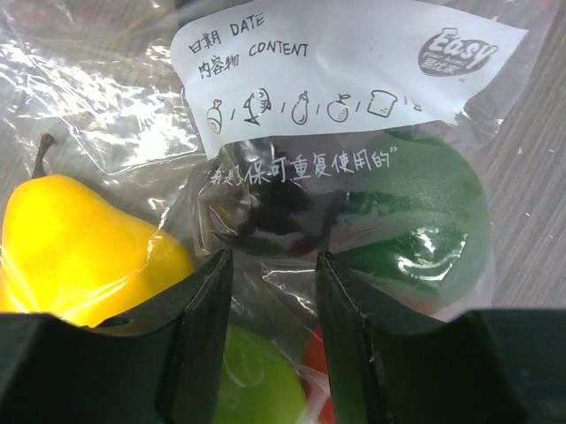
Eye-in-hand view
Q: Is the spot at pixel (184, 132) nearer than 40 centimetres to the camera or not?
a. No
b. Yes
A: b
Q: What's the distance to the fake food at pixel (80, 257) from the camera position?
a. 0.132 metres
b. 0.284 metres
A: a
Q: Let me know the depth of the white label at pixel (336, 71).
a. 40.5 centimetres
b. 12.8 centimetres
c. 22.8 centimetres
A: b
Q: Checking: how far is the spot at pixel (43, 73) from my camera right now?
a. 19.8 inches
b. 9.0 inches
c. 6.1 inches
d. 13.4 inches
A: c
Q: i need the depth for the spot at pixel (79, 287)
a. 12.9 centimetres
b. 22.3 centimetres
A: a
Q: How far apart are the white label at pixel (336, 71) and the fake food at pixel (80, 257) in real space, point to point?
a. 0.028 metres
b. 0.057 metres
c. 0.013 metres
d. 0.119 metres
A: d
